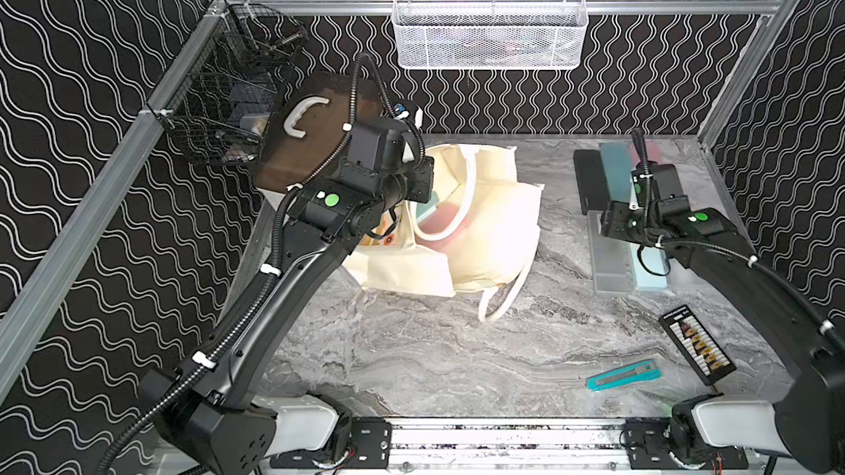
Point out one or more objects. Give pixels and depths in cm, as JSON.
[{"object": "teal utility knife", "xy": [632, 373], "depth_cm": 83.1}, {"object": "aluminium base rail", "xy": [436, 441], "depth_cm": 76.8}, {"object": "black wire basket", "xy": [224, 106], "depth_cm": 94.7}, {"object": "brown lidded storage box", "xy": [314, 113], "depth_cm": 101.3}, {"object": "white wire mesh basket", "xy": [426, 30], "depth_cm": 86.4}]
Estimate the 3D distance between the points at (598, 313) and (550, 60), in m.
0.539
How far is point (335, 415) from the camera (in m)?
0.646
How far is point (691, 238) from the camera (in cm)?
56.7
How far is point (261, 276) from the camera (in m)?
0.443
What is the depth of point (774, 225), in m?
0.985
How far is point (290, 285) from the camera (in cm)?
44.1
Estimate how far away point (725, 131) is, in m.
1.194
